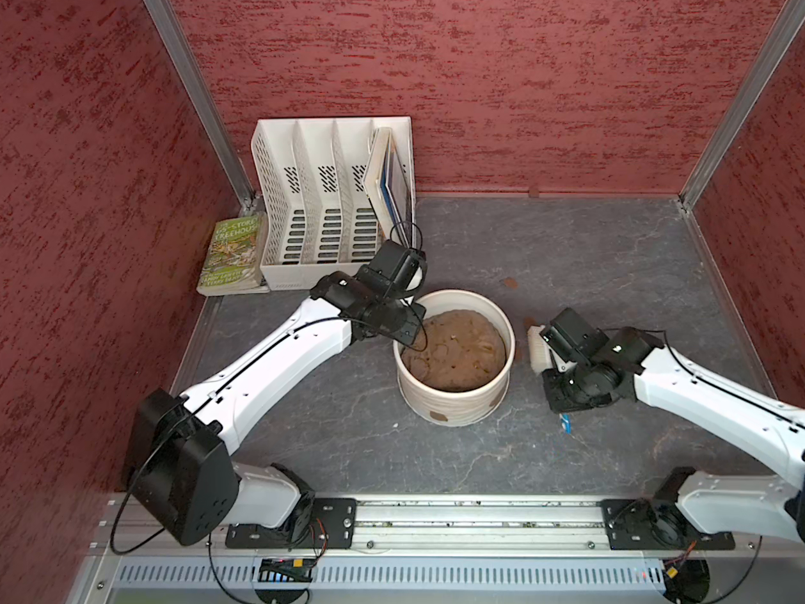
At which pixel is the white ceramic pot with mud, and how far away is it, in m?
(454, 371), 0.808 m
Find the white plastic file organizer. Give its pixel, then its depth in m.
(316, 217), 1.176 m
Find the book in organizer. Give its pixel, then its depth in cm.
(388, 185), 91.0 cm
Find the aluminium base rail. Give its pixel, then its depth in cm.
(540, 532), 75.4 cm
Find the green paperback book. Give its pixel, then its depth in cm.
(233, 264), 104.4 cm
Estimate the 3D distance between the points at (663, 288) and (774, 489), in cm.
57.6
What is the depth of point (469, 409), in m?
0.772
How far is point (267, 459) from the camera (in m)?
0.824
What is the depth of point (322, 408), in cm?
88.0
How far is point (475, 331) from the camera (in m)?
0.851
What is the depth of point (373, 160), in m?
0.960
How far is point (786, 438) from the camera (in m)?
0.445
